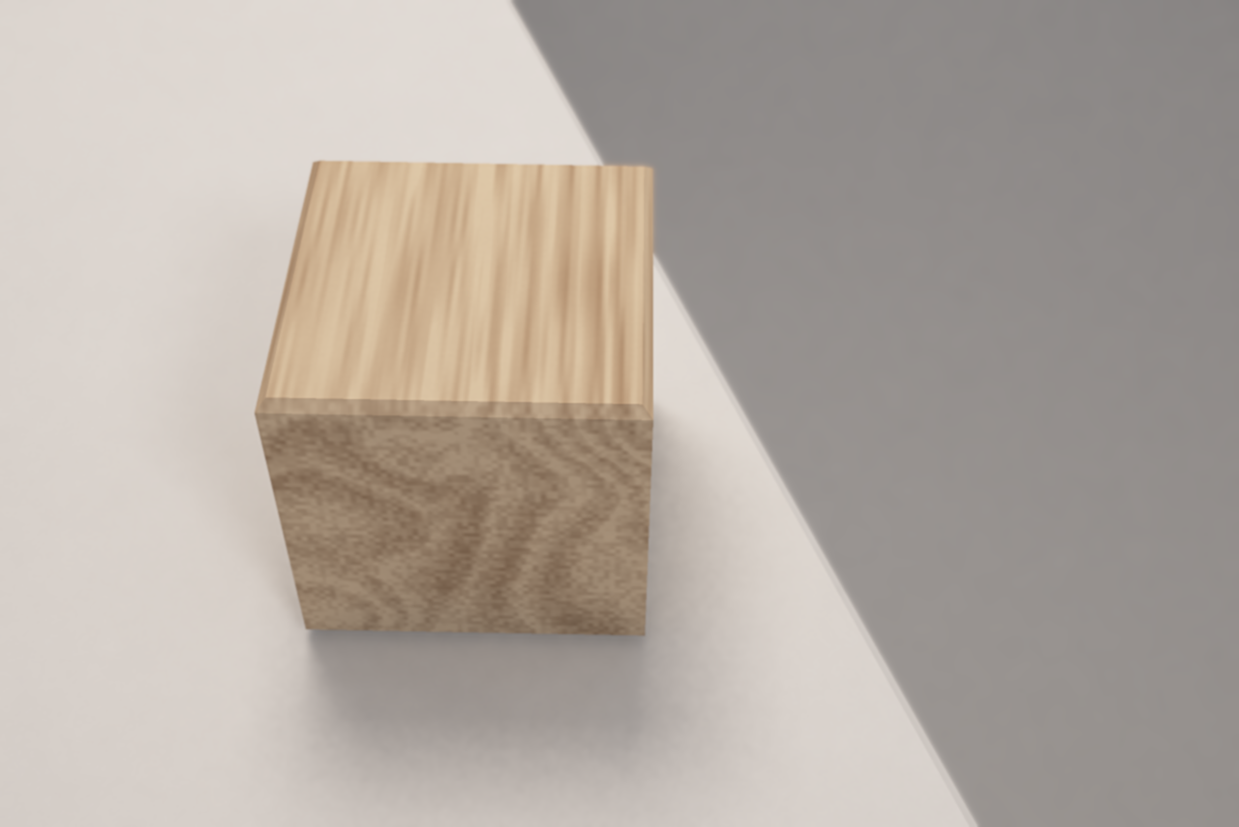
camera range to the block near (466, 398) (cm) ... 19
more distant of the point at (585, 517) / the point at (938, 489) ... point at (938, 489)
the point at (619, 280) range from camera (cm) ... 21
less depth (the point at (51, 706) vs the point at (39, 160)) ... point at (51, 706)
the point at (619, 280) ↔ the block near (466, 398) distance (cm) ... 3
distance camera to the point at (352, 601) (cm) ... 22
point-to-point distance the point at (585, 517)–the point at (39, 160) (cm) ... 15
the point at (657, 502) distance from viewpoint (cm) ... 24
